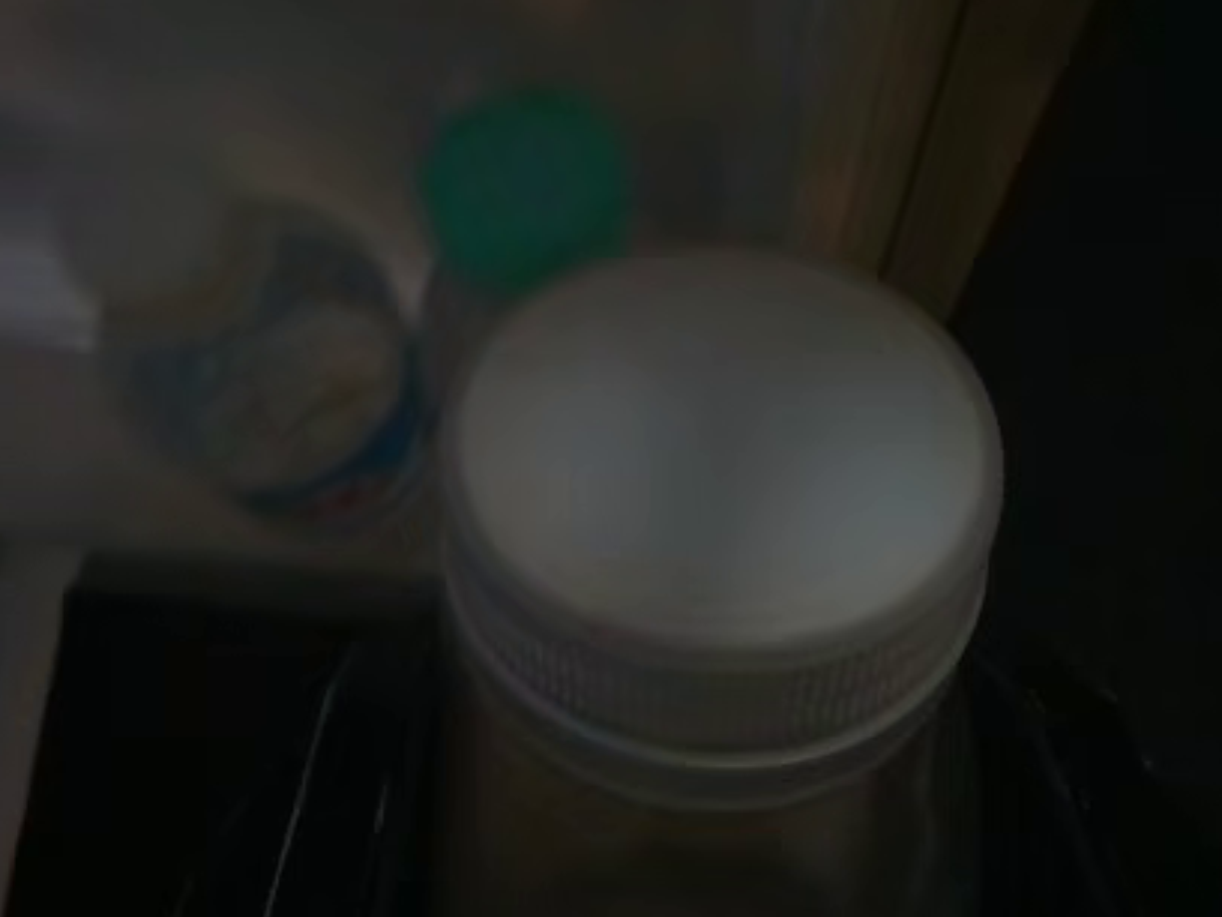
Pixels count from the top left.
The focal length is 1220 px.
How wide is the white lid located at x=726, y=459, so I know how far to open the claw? 3.2 centimetres
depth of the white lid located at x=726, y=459 7.2 centimetres
